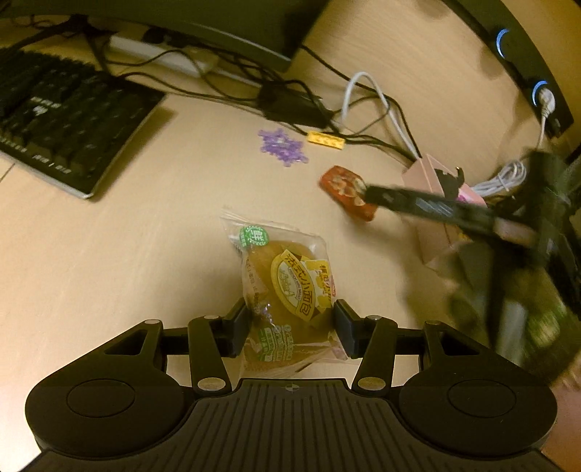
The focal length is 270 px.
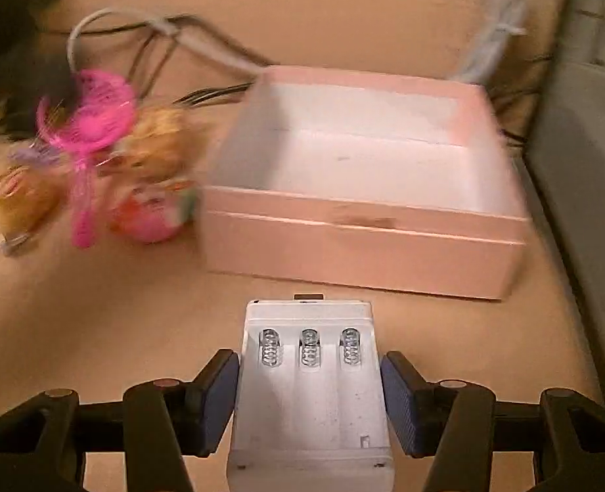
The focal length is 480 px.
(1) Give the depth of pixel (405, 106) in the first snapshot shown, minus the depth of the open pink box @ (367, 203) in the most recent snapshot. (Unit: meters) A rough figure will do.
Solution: 0.12
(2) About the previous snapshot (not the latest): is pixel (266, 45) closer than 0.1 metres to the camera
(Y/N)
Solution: N
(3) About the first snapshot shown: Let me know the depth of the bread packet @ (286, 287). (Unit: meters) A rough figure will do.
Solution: 0.14
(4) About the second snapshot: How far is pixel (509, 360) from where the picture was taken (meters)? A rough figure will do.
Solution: 0.29
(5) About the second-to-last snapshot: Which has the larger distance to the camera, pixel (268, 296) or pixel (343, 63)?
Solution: pixel (343, 63)
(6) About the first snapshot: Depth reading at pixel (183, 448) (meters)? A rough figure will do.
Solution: 0.04
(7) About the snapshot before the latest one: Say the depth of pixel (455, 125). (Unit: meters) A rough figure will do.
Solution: 0.41
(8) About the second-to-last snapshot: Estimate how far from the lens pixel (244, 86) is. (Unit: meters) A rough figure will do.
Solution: 0.37
